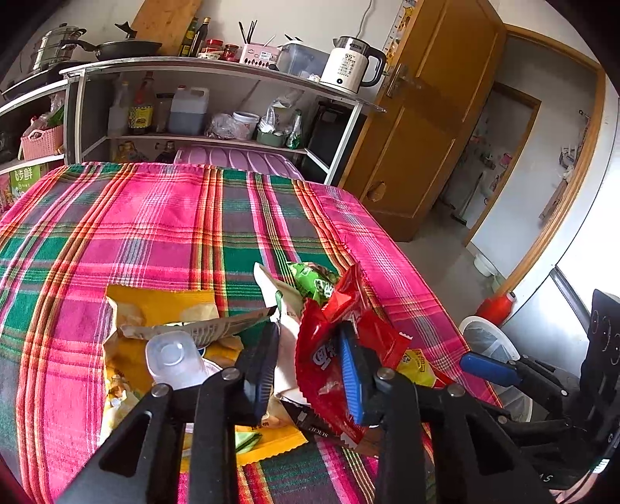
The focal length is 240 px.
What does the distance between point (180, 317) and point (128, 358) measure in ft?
0.16

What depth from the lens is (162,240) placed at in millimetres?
194

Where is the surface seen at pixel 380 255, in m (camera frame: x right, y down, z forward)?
(0.096, -0.014, 0.300)

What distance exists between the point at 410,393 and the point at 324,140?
3.769 feet

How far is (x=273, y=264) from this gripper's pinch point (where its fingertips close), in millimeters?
103

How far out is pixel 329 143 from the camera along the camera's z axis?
1.00 meters

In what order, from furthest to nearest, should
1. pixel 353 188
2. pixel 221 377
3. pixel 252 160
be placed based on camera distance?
pixel 353 188, pixel 252 160, pixel 221 377

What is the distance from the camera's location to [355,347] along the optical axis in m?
0.09

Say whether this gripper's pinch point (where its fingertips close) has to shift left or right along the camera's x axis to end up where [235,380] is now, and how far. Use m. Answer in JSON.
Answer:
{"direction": "left", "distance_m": 0.024}

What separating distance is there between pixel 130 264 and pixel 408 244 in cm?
172.0

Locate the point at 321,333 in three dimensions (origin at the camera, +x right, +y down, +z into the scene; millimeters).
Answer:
(7, 31, 110)

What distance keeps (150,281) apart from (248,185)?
0.22m

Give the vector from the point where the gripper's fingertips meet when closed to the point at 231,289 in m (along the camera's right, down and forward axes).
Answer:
(-0.060, -0.017, 0.054)

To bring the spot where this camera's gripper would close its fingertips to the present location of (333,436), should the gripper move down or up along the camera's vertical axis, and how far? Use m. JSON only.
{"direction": "down", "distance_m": 0.070}

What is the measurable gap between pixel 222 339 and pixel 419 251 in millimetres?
1727

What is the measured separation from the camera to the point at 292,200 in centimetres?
33.4

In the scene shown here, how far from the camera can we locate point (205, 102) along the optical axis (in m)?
0.75

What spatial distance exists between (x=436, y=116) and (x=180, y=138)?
124.4cm

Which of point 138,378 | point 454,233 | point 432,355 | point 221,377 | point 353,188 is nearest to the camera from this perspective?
point 221,377

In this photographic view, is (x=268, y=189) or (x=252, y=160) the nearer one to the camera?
(x=268, y=189)

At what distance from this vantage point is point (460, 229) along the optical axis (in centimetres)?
265.9

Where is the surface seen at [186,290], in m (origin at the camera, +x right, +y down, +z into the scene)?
(-0.090, 0.018, 0.163)

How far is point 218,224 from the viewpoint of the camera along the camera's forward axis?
24.1cm

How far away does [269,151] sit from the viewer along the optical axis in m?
1.03

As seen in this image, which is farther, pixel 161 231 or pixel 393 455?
pixel 161 231

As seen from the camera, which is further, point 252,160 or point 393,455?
point 252,160

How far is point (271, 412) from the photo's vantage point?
0.371 ft
